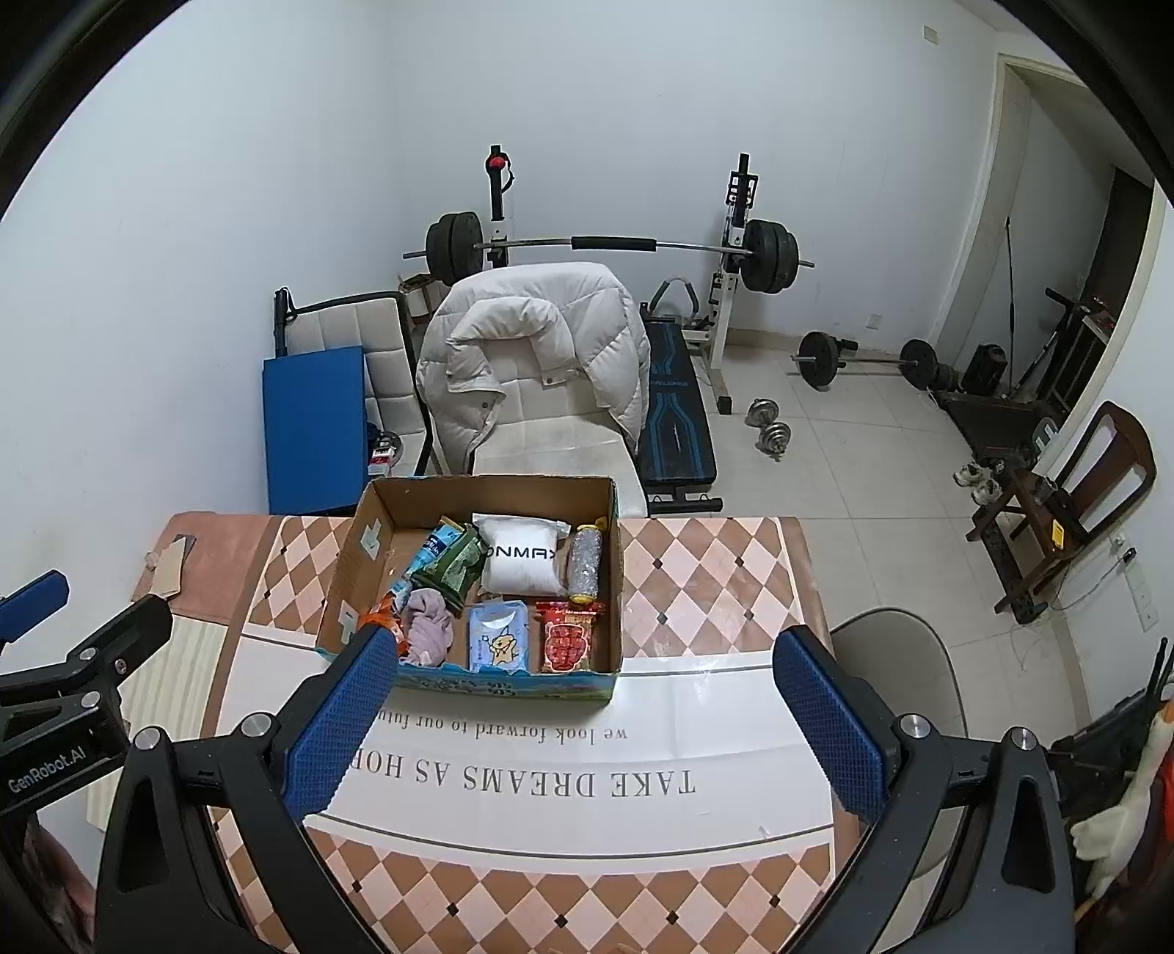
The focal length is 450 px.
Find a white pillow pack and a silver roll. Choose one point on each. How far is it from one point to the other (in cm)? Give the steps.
White pillow pack: pixel (523, 561), depth ≈ 52.6 cm
Silver roll: pixel (585, 563), depth ≈ 53.6 cm
Difference across the image ≈ 7.2 cm
Depth difference = 53.6 − 52.6 = 1.0 cm
Distance = √(difference across the image² + depth difference²) = √(7.2² + 1.0²) = 7.3 cm
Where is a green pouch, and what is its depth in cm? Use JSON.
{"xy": [456, 565], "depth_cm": 54.2}
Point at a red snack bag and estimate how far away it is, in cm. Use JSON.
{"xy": [566, 635], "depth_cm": 48.9}
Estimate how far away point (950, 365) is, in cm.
206.6
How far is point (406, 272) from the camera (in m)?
1.71
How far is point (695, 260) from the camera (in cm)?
184.0
